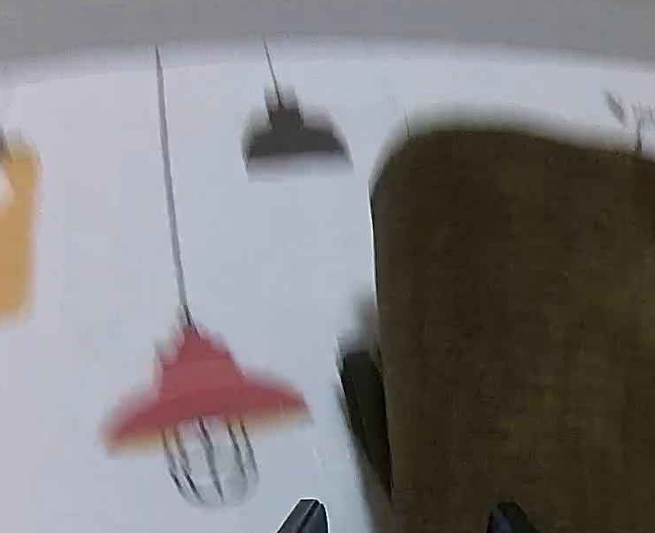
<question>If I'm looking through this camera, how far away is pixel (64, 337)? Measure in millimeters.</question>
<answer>about 264 mm</answer>
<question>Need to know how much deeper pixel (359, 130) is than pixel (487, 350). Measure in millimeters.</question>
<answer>about 187 mm</answer>
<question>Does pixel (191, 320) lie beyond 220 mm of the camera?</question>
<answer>yes</answer>
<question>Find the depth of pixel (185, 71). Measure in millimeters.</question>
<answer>about 391 mm</answer>
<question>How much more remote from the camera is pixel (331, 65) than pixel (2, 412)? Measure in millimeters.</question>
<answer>about 178 mm</answer>
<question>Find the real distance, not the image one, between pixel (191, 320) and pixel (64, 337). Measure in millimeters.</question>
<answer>about 56 mm</answer>
